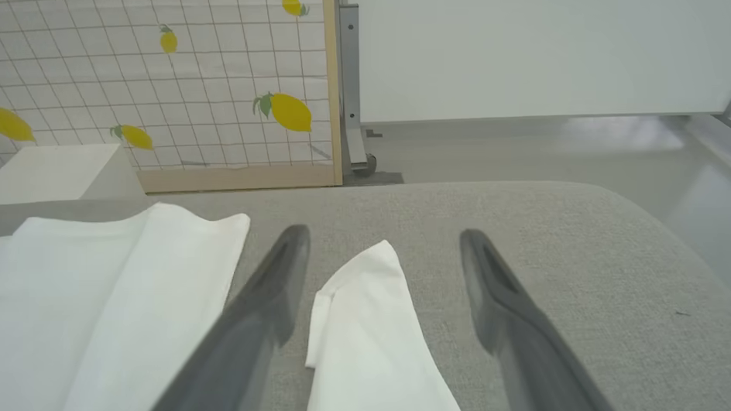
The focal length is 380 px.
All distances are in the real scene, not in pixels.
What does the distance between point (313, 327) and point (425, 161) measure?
2.902 feet

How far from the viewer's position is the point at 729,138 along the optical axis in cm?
114.2

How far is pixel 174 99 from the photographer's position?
2.530 ft

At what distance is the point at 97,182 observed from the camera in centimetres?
74.2

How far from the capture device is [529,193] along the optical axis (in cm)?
37.2

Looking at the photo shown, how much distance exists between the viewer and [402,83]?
96.1cm

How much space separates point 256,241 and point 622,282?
0.282 metres

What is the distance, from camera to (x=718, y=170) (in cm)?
101.4

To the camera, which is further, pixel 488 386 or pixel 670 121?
pixel 670 121

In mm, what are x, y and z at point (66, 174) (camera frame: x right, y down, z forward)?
(-587, -61, 744)

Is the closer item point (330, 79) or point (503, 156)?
point (330, 79)

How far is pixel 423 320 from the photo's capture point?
24.8 cm

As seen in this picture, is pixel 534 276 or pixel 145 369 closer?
pixel 145 369

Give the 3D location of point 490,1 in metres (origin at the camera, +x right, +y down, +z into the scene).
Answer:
(0.283, -0.460, 0.849)

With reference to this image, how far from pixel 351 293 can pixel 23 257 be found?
23.7 cm

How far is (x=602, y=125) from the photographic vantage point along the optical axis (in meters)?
1.210

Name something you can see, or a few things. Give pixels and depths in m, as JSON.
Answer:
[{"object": "white box", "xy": [52, 172], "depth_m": 0.748}, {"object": "long sleeve", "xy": [370, 358], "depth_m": 0.223}]

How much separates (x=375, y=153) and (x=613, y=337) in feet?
2.942
